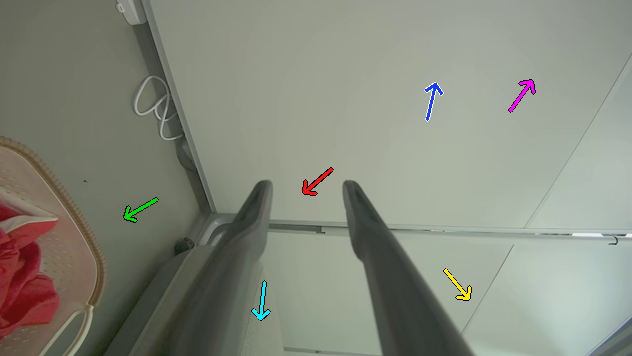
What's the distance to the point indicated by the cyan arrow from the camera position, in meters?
0.595
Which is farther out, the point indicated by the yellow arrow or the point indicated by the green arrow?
point indicated by the yellow arrow
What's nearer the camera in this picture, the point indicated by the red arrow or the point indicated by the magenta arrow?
point indicated by the magenta arrow
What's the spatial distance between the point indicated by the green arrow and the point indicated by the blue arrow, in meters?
0.867
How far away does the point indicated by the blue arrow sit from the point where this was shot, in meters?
0.621
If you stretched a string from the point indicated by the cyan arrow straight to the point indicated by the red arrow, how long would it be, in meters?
0.402
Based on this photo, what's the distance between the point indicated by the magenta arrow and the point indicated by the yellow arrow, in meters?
0.936
